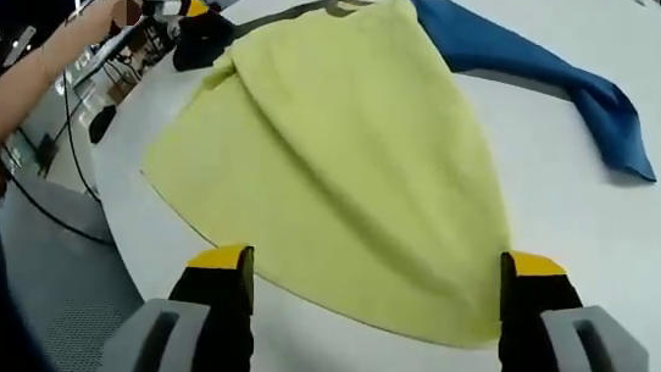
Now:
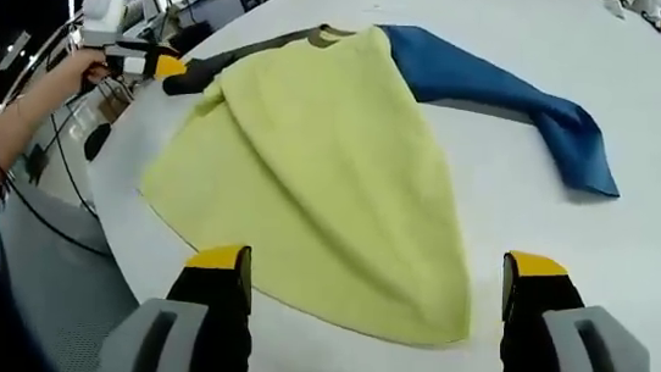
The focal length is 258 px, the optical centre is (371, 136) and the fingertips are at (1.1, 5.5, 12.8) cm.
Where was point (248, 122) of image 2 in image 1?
[261, 94]
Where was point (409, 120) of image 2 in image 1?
[442, 89]
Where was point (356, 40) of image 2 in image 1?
[377, 9]
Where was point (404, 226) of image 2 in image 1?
[440, 205]
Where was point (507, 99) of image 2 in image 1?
[544, 72]
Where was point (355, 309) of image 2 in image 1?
[383, 304]
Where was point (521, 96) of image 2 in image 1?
[558, 70]
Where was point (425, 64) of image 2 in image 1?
[453, 33]
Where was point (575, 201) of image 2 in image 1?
[615, 183]
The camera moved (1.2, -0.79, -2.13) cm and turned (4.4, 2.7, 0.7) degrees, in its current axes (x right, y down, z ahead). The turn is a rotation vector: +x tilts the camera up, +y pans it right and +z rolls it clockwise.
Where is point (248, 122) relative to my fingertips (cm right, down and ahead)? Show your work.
Match in image 1: (261, 94)
Lens distortion: small
Without the rotation = (261, 94) rotated by (-4.4, -2.7, -0.7) degrees = (247, 115)
Parallax in y = 115 − 122 = -7 px, too small to triangulate
Depth by eye ≈ 24.7 cm
Right of the camera ≈ -12.9 cm
Down from the camera ≈ -1.4 cm
Offset = (right, down, depth) − fingertips = (-12.9, -1.4, 24.7) − (1.1, 5.5, 12.8) = (-14.0, -6.9, 11.9) cm
Between the fingers? no
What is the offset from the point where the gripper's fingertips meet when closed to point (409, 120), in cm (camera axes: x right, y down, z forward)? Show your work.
Match in image 1: (442, 89)
Lens distortion: too large to triangulate
Depth by eye ≈ 21.0 cm
Right of the camera = (x − centre x) × depth ÷ focal length = (409 − 371) × 21.0 ÷ 258 = 3.1 cm
Down from the camera = (y − centre y) × depth ÷ focal length = (120 − 136) × 21.0 ÷ 258 = -1.3 cm
Offset = (right, down, depth) − fingertips = (3.1, -1.3, 21.0) − (1.1, 5.5, 12.8) = (2.0, -6.8, 8.2) cm
Between the fingers? no
